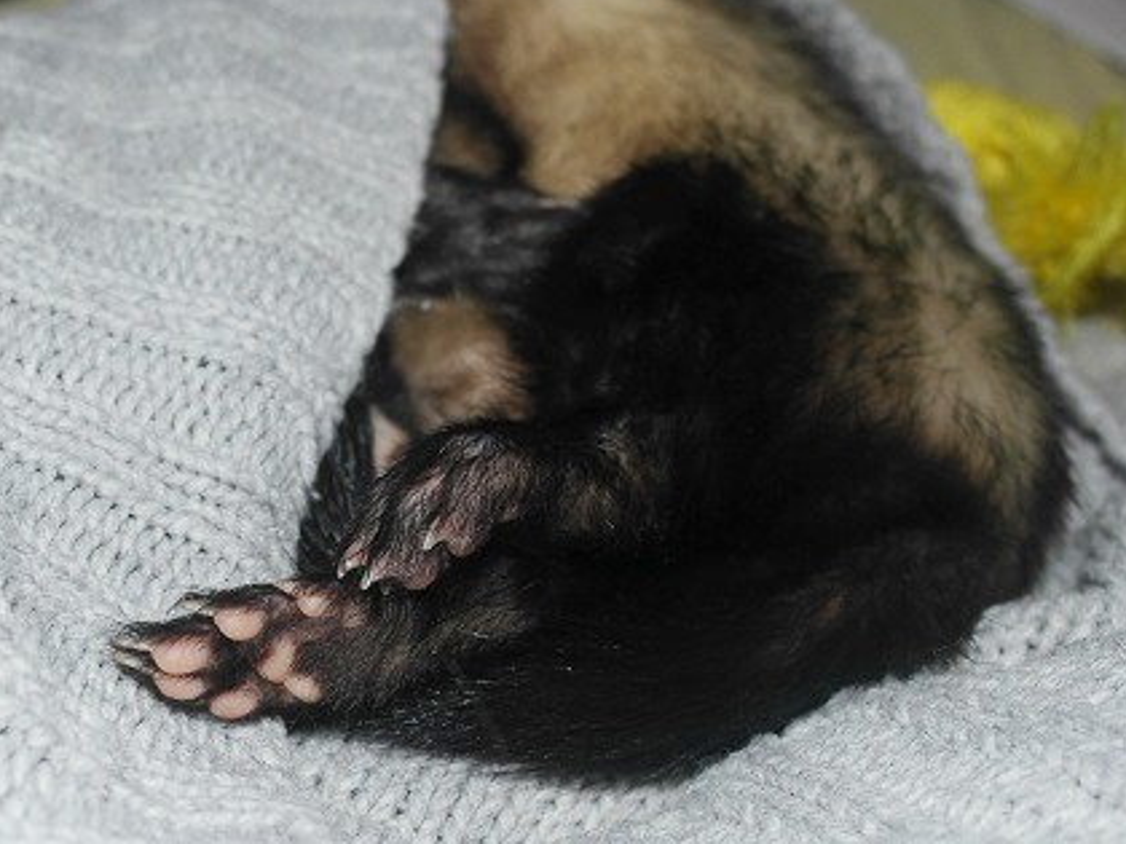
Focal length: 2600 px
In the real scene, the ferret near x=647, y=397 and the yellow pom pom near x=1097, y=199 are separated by 6.2 inches, point to point.
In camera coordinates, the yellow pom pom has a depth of 23.6 inches.
